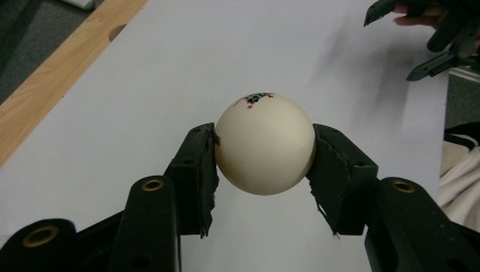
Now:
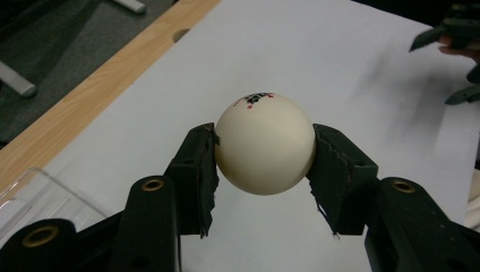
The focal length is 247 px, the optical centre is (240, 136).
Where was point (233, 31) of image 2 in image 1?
[176, 21]
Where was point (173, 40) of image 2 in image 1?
[109, 38]
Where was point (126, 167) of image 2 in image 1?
[63, 197]
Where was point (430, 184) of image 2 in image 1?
[401, 166]
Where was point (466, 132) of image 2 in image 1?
[432, 104]
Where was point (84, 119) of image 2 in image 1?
[10, 145]
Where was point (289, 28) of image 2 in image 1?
[238, 11]
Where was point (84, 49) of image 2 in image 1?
[31, 56]
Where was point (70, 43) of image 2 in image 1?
[13, 52]
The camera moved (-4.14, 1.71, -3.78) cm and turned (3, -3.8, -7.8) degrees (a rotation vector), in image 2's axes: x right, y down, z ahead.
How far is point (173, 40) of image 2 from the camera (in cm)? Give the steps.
Same point in image 1: (109, 38)
Lens distortion: small
Corrected for the turn = (109, 38) rotated by (-3, 3.8, 7.8) degrees = (144, 40)
Shift in x = 144 - 173 = -29 px
Pixels from centre = 144 - 240 = -96 px
Depth = (focal length * move right - pixels from centre * move ahead) / shift = (247 * (-4.14) - (-96) * (-3.78)) / (-29) = (-1022.58 - 362.88) / (-29) = -1385.46 / (-29) = 47.8 cm
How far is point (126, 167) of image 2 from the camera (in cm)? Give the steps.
Same point in image 1: (63, 197)
Lens distortion: small
Corrected for the turn = (63, 197) rotated by (-3, 3.8, 7.8) degrees = (78, 185)
Shift in x = 78 - 126 = -48 px
Pixels from centre = 78 - 240 = -162 px
Depth = (focal length * move right - pixels from centre * move ahead) / shift = (247 * (-4.14) - (-162) * (-3.78)) / (-48) = (-1022.58 - 612.36) / (-48) = -1634.94 / (-48) = 34.1 cm
